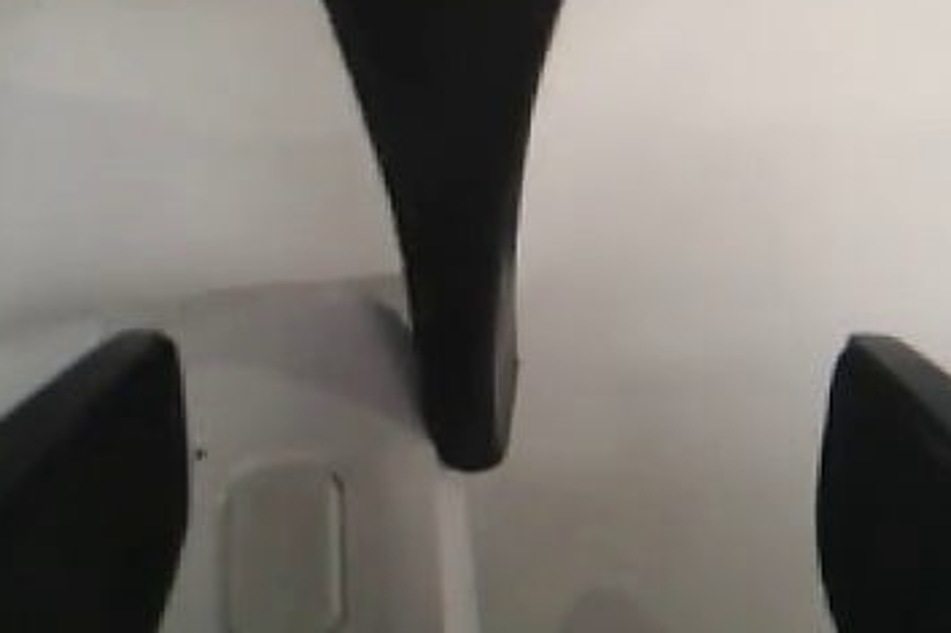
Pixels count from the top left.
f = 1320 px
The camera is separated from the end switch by 13.7 centimetres.
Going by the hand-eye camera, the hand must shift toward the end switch down.
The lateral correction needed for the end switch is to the left.
